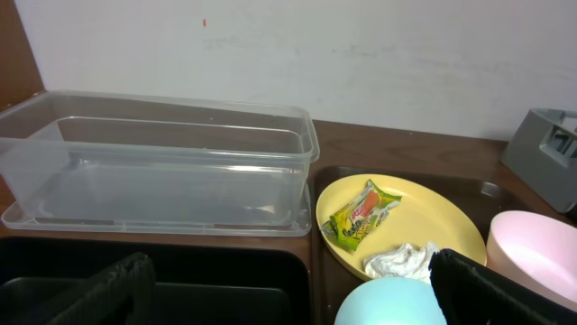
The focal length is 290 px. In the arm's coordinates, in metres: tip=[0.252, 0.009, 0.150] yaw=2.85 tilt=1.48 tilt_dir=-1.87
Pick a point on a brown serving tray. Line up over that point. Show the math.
Brown serving tray: at (480, 197)
Spot straight below the gripper: below the image
Offset right in the image ≈ 0.296 m
Offset up in the image ≈ 0.275 m
Image right, in the arm's axes = (cos(yaw), sin(yaw)) = (cos(2.85), sin(2.85)) = (-0.958, 0.287)
Image up, in the arm's axes = (-sin(yaw), cos(yaw)) = (-0.287, -0.958)
Move = offset right * image right + offset up * image up = 0.296 * (-0.958, 0.287) + 0.275 * (-0.287, -0.958) = (-0.362, -0.178) m
New position = tip + move = (0.252, 0.009) + (-0.362, -0.178) = (-0.110, -0.169) m
Length of the move = sqrt((-0.362)^2 + (-0.178)^2) = 0.403 m
Lined up before the move (within 0.02 m)? 0.403 >= 0.02, so no
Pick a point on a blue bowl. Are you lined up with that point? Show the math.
Blue bowl: at (391, 301)
Spot straight below the gripper: below the image
Offset right in the image ≈ 0.100 m
Offset up in the image ≈ 0.083 m
Image right, in the arm's axes = (cos(yaw), sin(yaw)) = (cos(2.85), sin(2.85)) = (-0.958, 0.287)
Image up, in the arm's axes = (-sin(yaw), cos(yaw)) = (-0.287, -0.958)
Move = offset right * image right + offset up * image up = 0.100 * (-0.958, 0.287) + 0.083 * (-0.287, -0.958) = (-0.120, -0.051) m
New position = tip + move = (0.252, 0.009) + (-0.120, -0.051) = (0.132, -0.042) m
Length of the move = sqrt((-0.120)^2 + (-0.051)^2) = 0.130 m
Lined up (within 0.02 m)? 0.130 >= 0.02, so no
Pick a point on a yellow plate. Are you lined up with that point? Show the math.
Yellow plate: at (425, 219)
Spot straight below the gripper: below the image
Offset right in the image ≈ 0.189 m
Offset up in the image ≈ 0.213 m
Image right, in the arm's axes = (cos(yaw), sin(yaw)) = (cos(2.85), sin(2.85)) = (-0.958, 0.287)
Image up, in the arm's axes = (-sin(yaw), cos(yaw)) = (-0.287, -0.958)
Move = offset right * image right + offset up * image up = 0.189 * (-0.958, 0.287) + 0.213 * (-0.287, -0.958) = (-0.242, -0.150) m
New position = tip + move = (0.252, 0.009) + (-0.242, -0.150) = (0.010, -0.141) m
Length of the move = sqrt((-0.242)^2 + (-0.150)^2) = 0.285 m
Lined up (within 0.02 m)? 0.285 >= 0.02, so no
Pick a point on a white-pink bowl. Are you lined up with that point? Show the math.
White-pink bowl: at (532, 243)
Spot straight below the gripper: below the image
Offset right in the image ≈ 0.285 m
Offset up in the image ≈ 0.165 m
Image right, in the arm's axes = (cos(yaw), sin(yaw)) = (cos(2.85), sin(2.85)) = (-0.958, 0.287)
Image up, in the arm's axes = (-sin(yaw), cos(yaw)) = (-0.287, -0.958)
Move = offset right * image right + offset up * image up = 0.285 * (-0.958, 0.287) + 0.165 * (-0.287, -0.958) = (-0.320, -0.076) m
New position = tip + move = (0.252, 0.009) + (-0.320, -0.076) = (-0.068, -0.067) m
Length of the move = sqrt((-0.320)^2 + (-0.076)^2) = 0.329 m
Lined up (within 0.02 m)? 0.329 >= 0.02, so no
